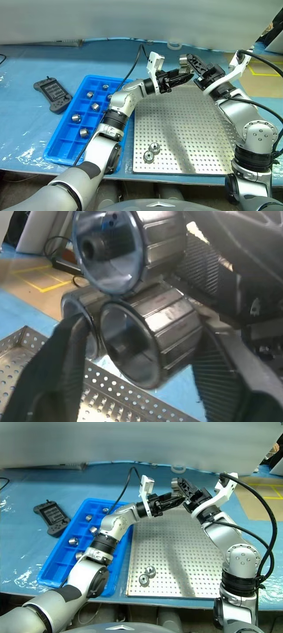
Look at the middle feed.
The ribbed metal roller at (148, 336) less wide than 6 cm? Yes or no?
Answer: yes
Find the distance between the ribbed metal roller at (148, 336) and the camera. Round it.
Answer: about 7 cm
